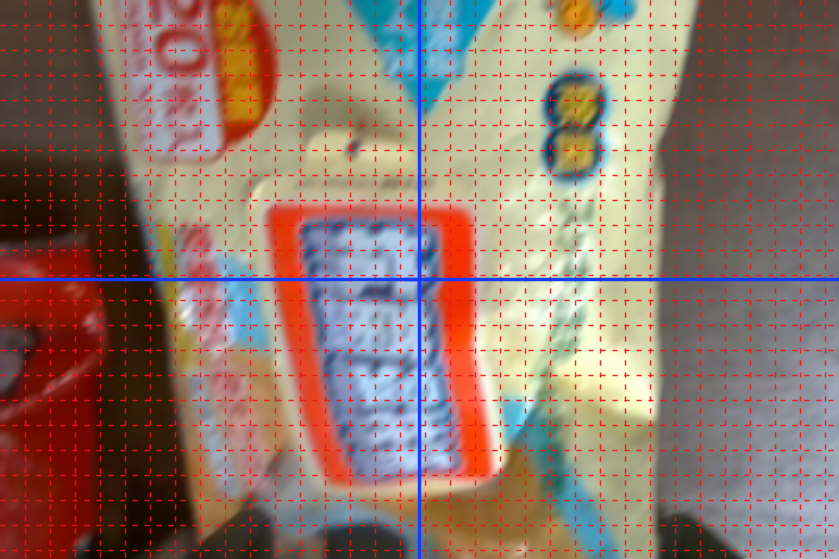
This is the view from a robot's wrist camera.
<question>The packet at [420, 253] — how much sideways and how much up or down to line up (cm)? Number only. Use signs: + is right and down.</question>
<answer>(-0.8, -1.4)</answer>
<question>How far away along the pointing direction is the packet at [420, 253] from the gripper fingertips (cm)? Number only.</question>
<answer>6.2</answer>
